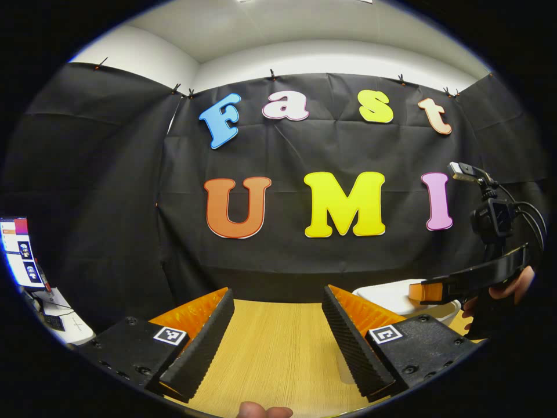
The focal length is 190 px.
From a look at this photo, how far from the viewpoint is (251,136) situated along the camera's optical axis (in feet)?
2.572

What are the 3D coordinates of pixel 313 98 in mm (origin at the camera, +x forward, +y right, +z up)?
(756, 168, 615)

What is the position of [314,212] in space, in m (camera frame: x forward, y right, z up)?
(0.715, 0.142, -0.017)

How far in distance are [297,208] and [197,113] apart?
81.0 cm

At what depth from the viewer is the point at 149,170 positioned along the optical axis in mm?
728

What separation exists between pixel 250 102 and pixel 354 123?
518mm

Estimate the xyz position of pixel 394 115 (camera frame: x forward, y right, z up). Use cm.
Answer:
(68.3, 57.8, 53.6)

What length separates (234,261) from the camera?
764mm

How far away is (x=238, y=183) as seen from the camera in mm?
781

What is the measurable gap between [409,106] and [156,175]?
138.6 cm

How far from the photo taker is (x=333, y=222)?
71.5 centimetres

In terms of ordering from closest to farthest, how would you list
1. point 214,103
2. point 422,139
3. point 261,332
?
point 261,332, point 422,139, point 214,103

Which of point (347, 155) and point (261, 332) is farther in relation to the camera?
point (347, 155)

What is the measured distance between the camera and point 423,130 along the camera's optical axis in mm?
650

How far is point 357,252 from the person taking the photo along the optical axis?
0.713 m

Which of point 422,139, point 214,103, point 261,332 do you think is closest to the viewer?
point 261,332

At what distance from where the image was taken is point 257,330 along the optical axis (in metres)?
0.546

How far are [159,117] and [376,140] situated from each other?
1096 mm

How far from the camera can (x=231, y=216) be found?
0.775 meters

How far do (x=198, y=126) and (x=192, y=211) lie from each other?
505mm

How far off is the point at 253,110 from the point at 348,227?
75.3 cm

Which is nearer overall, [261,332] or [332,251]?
[261,332]

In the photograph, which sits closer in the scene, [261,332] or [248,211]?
[261,332]
